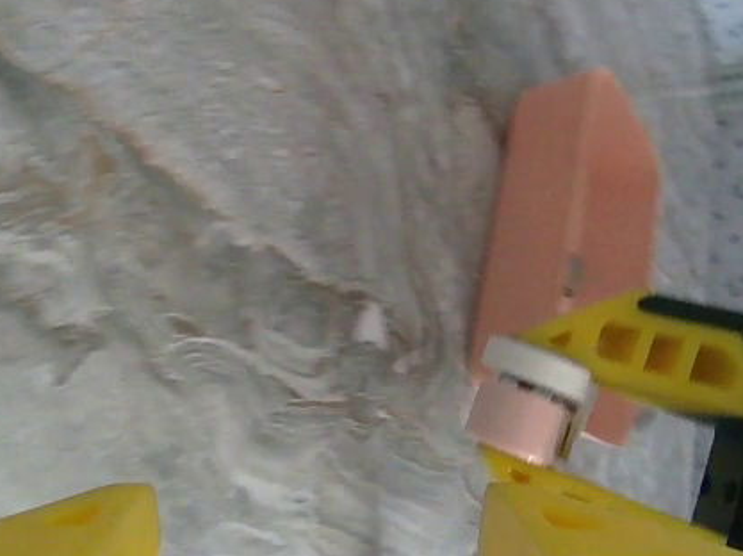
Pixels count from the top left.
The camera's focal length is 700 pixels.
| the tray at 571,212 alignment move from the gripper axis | Right: 11.6 cm, down: 4.8 cm. |
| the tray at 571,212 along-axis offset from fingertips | 23.2 cm. |
